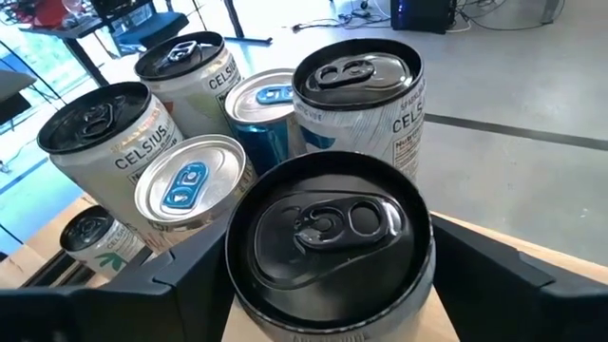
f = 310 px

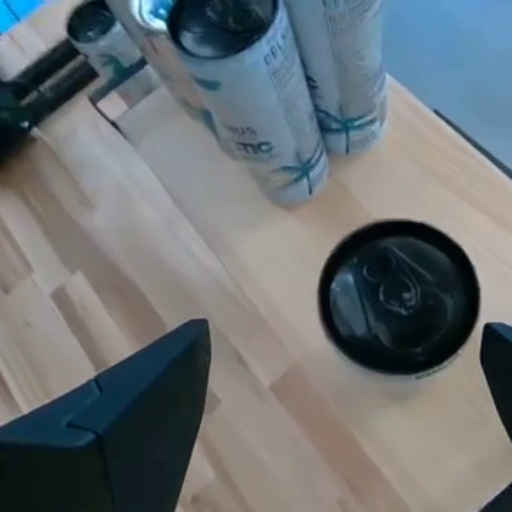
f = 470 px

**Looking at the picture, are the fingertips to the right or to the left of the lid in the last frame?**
left

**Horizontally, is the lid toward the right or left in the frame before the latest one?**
left

